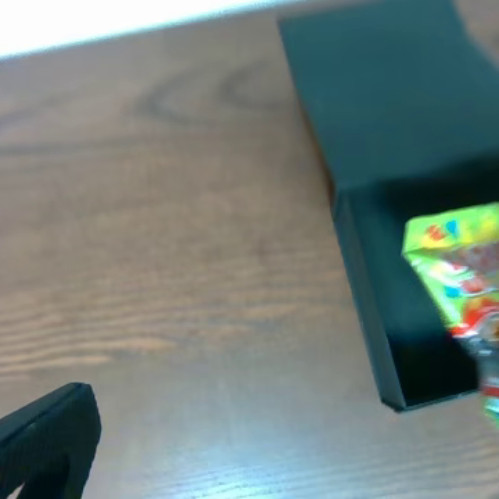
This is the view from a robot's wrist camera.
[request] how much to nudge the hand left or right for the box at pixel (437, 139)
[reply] 11.9 cm to the right.
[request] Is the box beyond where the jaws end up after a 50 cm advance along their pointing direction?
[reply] no
